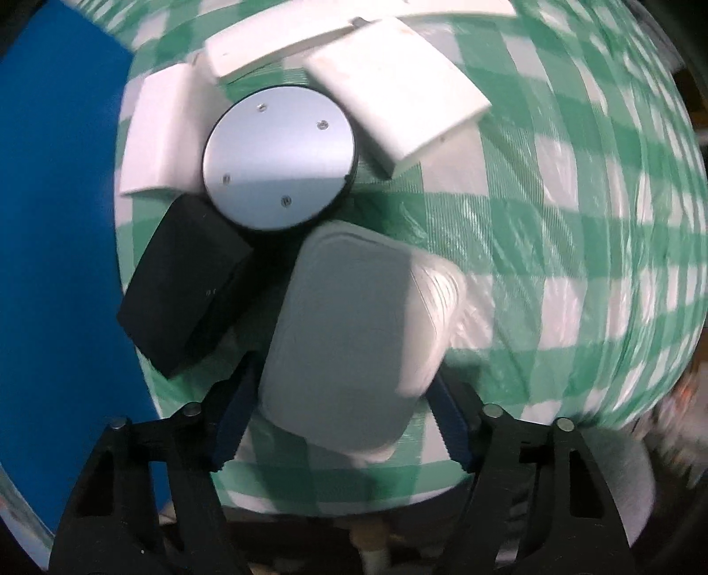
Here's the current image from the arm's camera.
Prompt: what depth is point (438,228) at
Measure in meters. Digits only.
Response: 0.098

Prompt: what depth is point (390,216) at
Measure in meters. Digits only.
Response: 0.099

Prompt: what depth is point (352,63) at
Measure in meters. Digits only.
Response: 0.072

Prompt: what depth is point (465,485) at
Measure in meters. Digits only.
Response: 0.119

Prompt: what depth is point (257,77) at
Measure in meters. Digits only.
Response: 0.093

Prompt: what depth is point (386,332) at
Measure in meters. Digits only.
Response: 0.086

